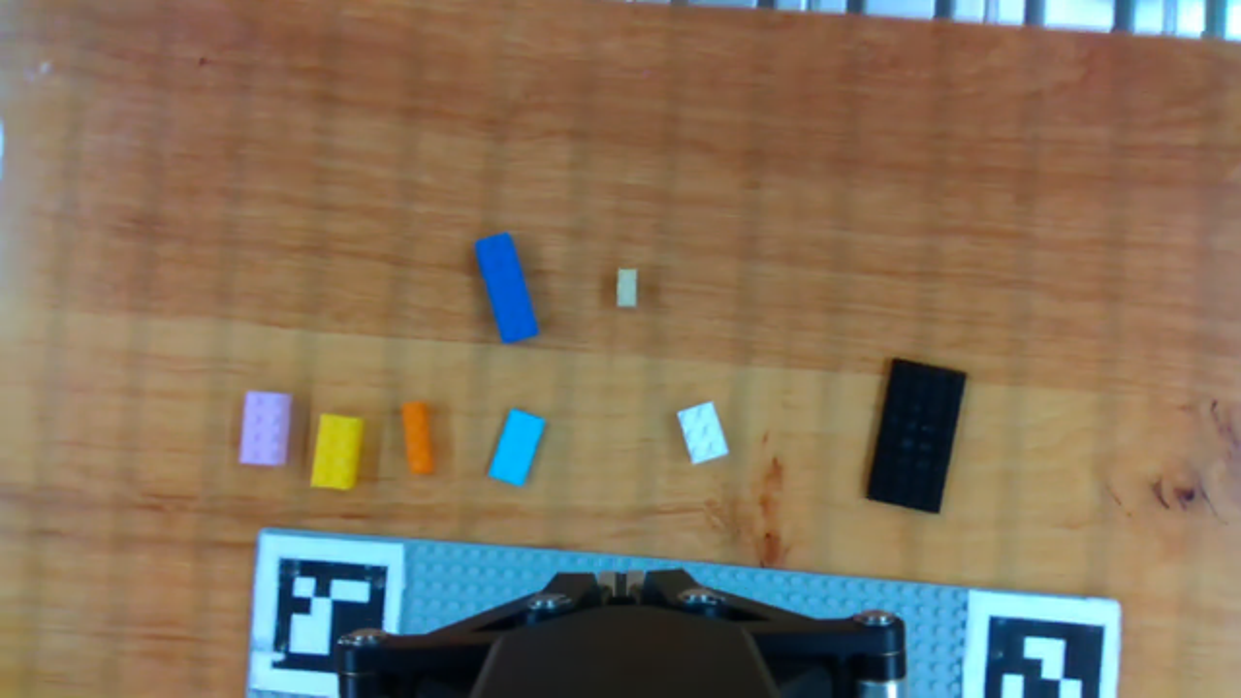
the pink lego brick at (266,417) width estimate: 0.8 inches
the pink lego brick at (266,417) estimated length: 1.3 inches
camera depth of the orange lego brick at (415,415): 15.5 inches
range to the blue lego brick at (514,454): 15.6 inches
